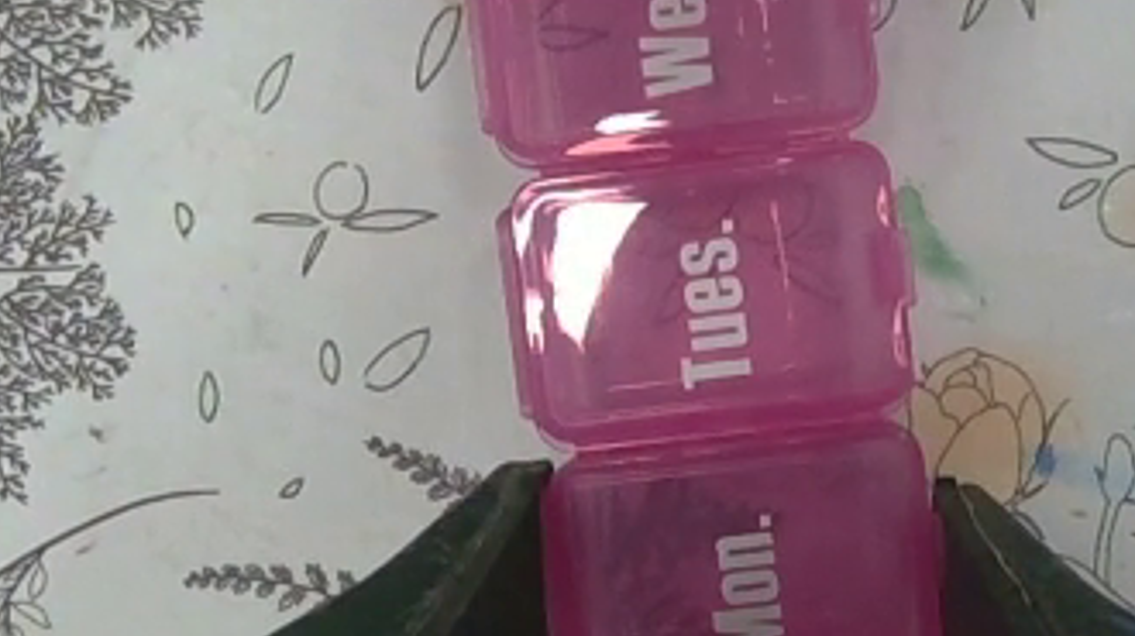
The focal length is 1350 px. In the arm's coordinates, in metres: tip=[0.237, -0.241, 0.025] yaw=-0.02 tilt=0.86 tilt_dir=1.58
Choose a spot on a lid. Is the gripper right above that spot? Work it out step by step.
Lid: pixel (686, 8)
Spot straight below the gripper: (748, 508)
Error right in the picture: about -0.005 m
Error up in the picture: about 0.052 m
Picture right, in the arm's axes = (cos(yaw), sin(yaw)) = (cos(-0.02), sin(-0.02)) = (1.000, -0.020)
Picture up, in the arm's axes = (-sin(yaw), cos(yaw)) = (0.020, 1.000)
Move = error right * picture right + error up * picture up = -0.005 * (1.000, -0.020) + 0.052 * (0.020, 1.000) = (-0.004, 0.052) m
New position = tip + move = (0.237, -0.241) + (-0.004, 0.052) = (0.233, -0.189) m
Length of the move = sqrt((-0.004)^2 + 0.052^2) = 0.052 m
Lined up (within 0.02 m)? 0.052 >= 0.02, so no
